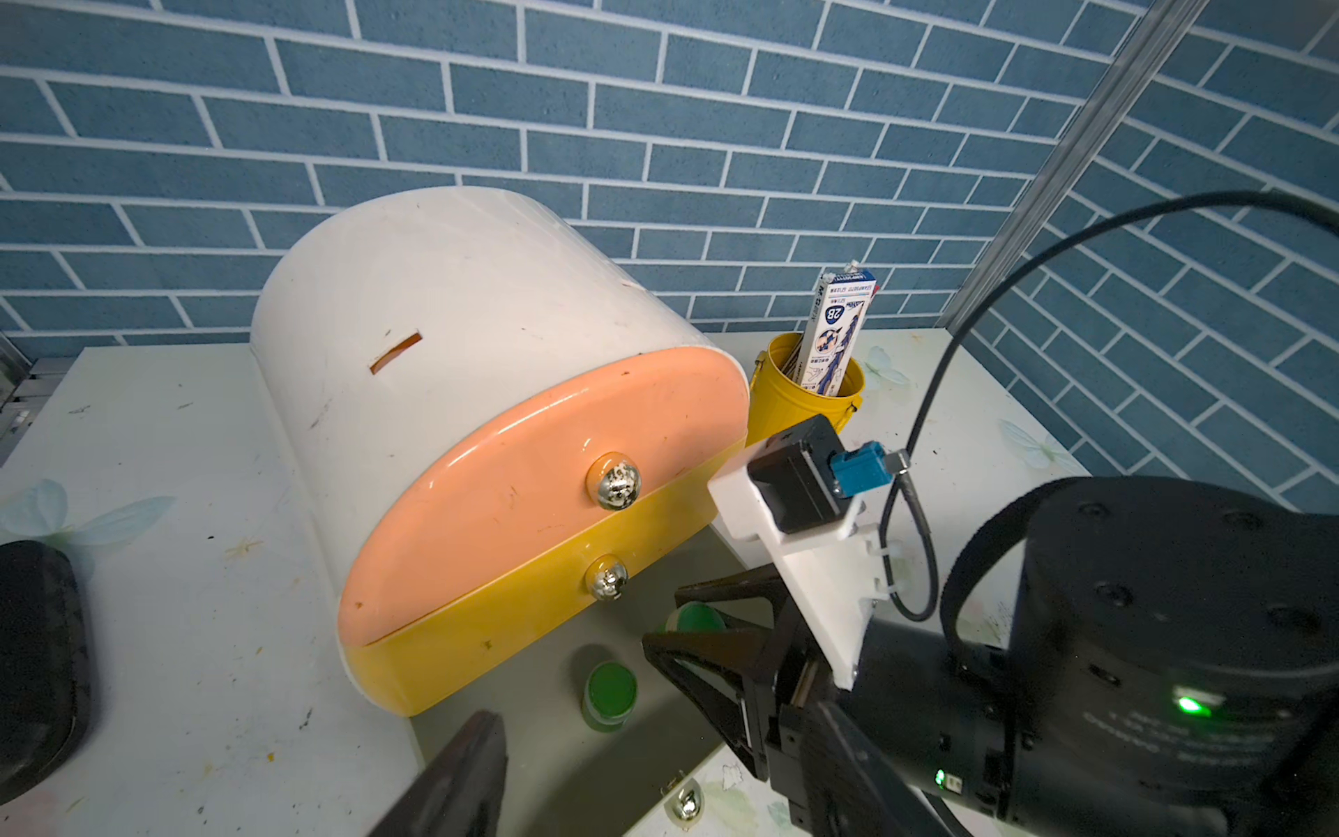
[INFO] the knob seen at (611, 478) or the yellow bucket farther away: yellow bucket
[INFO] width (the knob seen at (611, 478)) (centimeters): 2
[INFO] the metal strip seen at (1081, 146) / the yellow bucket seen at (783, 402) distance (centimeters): 58
